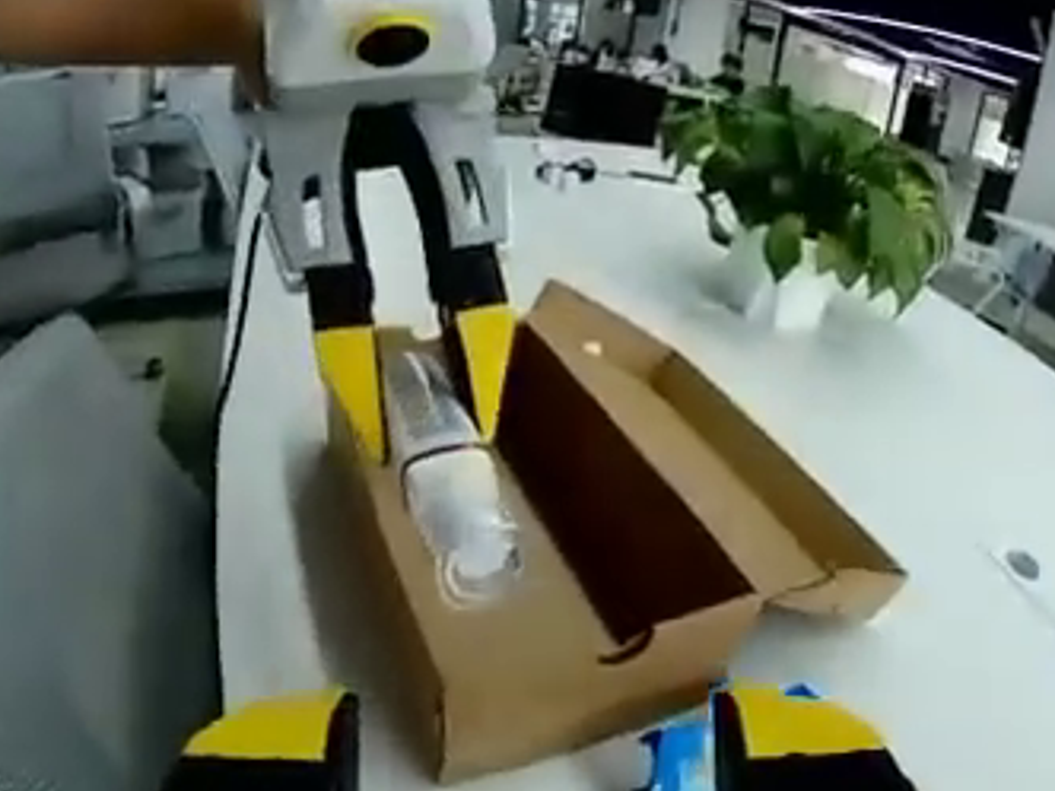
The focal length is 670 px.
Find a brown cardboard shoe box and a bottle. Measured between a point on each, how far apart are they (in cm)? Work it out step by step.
Brown cardboard shoe box: pixel (668, 519), depth ≈ 35.2 cm
Bottle: pixel (443, 462), depth ≈ 19.8 cm
Gap across the image ≈ 10.9 cm
Depth gap = 35.2 − 19.8 = 15.4 cm
Distance = √(gap across the image² + depth gap²) = √(10.9² + 15.4²) = 18.9 cm
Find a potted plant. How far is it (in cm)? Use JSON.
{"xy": [824, 208], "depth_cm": 67.3}
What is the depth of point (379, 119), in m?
0.227
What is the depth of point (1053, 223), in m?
3.962
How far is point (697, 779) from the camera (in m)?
0.254
